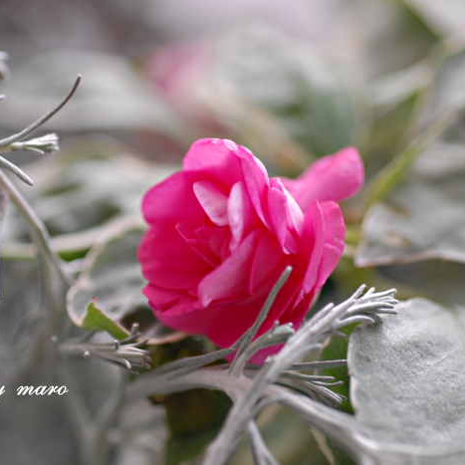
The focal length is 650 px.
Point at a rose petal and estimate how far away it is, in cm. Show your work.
Position in the image: (313, 244)
Edges: (310, 291), (315, 200)
Span in pixels = √((315 - 310)² + (291 - 200)²) = 91 px
Real span ≈ 1.3 cm
Distance = focal length × real span / span in pixels = 650 × 1.3 / 91 = 9.3 cm
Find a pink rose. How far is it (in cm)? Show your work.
Position in the image: (241, 239)
Edges: (145, 293), (362, 169)
Span in pixels = √((362 - 145)² + (293 - 169)²) = 250 px
Real span ≈ 3.7 cm
Distance = focal length × real span / span in pixels = 650 × 3.7 / 250 = 9.6 cm
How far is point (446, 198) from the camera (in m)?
0.132
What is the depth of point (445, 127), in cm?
13.7
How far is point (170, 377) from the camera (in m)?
0.099
